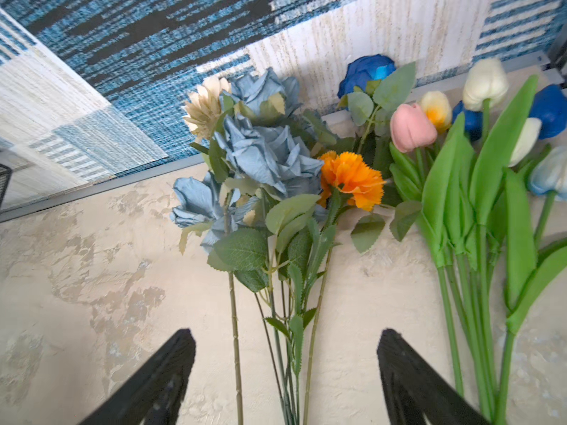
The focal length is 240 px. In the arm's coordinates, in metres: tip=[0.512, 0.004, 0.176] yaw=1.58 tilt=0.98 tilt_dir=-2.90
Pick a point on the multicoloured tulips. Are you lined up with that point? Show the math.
Multicoloured tulips: at (479, 191)
Where the gripper would land, going straight down: (341, 346)
Error right in the picture: about 0.132 m
Error up in the picture: about 0.110 m
Picture right, in the arm's axes = (cos(yaw), sin(yaw)) = (cos(1.58), sin(1.58)) = (-0.009, 1.000)
Picture up, in the arm's axes = (-sin(yaw), cos(yaw)) = (-1.000, -0.009)
Move = error right * picture right + error up * picture up = 0.132 * (-0.009, 1.000) + 0.110 * (-1.000, -0.009) = (-0.111, 0.131) m
Goal = tip + move = (0.512, 0.004) + (-0.111, 0.131) = (0.401, 0.135) m
Distance to move = sqrt((-0.111)^2 + 0.131^2) = 0.172 m
Lined up (within 0.02 m)? 0.172 >= 0.02, so no
